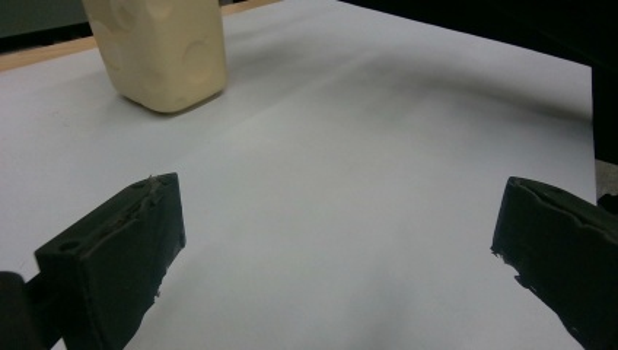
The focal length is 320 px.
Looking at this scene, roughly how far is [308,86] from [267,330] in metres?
0.251

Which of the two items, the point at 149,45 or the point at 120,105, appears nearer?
the point at 149,45

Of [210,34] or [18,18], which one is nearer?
[210,34]

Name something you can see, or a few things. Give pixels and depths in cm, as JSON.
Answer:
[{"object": "cup", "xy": [165, 50], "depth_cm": 23.4}]

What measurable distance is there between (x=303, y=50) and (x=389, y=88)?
0.132 m

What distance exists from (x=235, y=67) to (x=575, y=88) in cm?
41.7

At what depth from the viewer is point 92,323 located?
0.059 meters

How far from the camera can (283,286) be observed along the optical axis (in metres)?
0.165

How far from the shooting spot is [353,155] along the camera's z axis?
0.254 m

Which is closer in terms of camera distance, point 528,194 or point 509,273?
point 528,194

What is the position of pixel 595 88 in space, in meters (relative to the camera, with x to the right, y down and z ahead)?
(0.372, -0.113, 0.408)

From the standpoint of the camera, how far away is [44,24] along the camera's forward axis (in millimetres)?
1432

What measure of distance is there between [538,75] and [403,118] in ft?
0.836

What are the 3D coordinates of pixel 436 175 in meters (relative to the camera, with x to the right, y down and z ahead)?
(0.098, 0.000, 0.242)

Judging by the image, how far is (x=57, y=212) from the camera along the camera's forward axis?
188 mm

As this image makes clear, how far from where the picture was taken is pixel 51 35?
4.879 feet

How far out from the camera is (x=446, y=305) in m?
0.164

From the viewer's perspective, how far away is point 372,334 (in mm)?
150
